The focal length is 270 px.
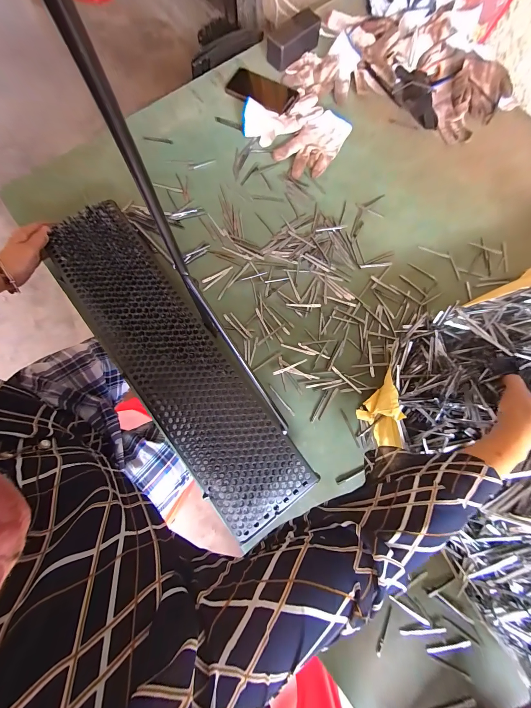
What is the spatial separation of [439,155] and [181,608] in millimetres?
854

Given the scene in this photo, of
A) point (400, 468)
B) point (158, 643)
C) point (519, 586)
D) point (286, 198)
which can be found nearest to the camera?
point (158, 643)

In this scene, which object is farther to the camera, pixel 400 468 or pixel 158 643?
pixel 400 468

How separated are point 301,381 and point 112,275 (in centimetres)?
37.1

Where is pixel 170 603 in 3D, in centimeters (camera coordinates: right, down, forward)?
(-6.1, 16.0, 17.0)

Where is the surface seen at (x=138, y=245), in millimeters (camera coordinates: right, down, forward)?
(-219, -188, 459)

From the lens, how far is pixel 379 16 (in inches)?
25.48

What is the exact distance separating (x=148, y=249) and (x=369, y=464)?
491 millimetres

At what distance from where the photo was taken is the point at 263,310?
513 millimetres

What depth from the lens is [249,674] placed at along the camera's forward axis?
15.4 cm

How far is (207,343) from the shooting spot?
16.66 inches

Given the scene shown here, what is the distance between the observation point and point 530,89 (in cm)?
60.8

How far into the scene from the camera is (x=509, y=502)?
36.4 centimetres

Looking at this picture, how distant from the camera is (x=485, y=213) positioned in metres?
0.564

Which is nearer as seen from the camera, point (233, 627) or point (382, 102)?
point (233, 627)

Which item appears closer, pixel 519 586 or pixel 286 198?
pixel 519 586

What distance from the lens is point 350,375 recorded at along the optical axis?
19.29 inches

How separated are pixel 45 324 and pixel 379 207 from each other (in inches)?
52.57

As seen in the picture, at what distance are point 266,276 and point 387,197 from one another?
0.323 metres

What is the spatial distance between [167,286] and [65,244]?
7.56 inches

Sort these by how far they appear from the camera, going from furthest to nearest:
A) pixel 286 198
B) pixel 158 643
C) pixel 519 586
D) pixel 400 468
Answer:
pixel 286 198
pixel 519 586
pixel 400 468
pixel 158 643

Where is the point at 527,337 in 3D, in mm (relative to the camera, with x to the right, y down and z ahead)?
(402, -25, 408)

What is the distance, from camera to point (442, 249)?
54.5 centimetres
